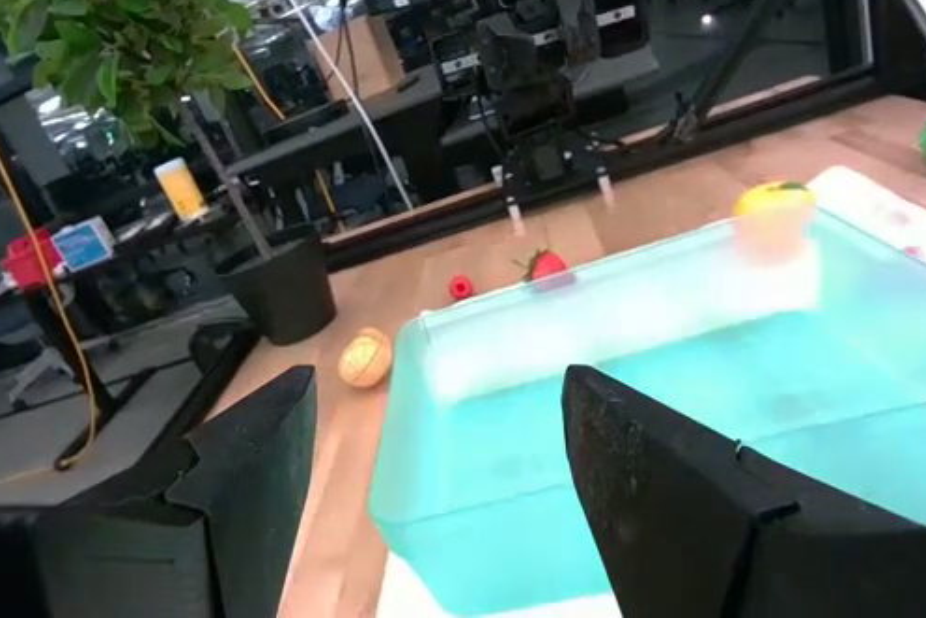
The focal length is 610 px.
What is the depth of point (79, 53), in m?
0.488
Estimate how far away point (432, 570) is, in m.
0.250
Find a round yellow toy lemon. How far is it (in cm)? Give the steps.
Position in the image: (364, 365)
Edges: (353, 386), (380, 331)
Span in pixels = √((380 - 353)² + (386 - 331)²) = 61 px
Actual span ≈ 5.1 cm
Distance = focal length × actual span / span in pixels = 610 × 5.1 / 61 = 51.0 cm
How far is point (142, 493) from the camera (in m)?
0.062
